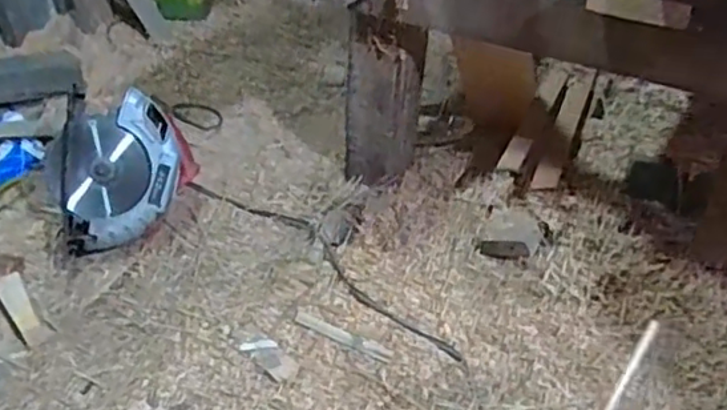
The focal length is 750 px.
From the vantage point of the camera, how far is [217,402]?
39.98 inches

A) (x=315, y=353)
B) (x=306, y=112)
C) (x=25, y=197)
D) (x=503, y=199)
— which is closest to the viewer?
(x=315, y=353)

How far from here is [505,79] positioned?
122.4 cm

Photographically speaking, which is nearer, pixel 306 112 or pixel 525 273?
pixel 525 273

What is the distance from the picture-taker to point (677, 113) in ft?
4.005

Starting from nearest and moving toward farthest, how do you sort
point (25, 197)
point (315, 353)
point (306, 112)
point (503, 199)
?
point (315, 353)
point (503, 199)
point (25, 197)
point (306, 112)

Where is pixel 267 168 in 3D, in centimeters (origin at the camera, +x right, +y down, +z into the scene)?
(-18.0, -6.9, 140.8)

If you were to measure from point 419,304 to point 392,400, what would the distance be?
0.180m

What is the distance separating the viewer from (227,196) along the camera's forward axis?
4.408ft

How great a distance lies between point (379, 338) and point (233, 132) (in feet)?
2.021

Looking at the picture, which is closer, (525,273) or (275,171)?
(525,273)

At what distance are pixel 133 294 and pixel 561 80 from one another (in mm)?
842

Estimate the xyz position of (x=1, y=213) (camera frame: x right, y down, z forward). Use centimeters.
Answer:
(-62.8, 1.5, 129.3)

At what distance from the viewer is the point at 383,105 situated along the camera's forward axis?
124.6 cm

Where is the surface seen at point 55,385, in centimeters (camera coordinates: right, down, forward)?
(-42.8, 25.0, 103.3)

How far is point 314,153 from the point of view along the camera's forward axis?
4.791 feet

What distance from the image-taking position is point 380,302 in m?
1.159

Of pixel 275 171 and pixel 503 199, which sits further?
pixel 275 171

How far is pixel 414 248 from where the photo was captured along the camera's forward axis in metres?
1.213

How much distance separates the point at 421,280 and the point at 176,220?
1.449 ft

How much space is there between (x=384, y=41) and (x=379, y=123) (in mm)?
162

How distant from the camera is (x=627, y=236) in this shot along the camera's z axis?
3.768ft

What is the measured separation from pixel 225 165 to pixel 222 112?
21.1 cm
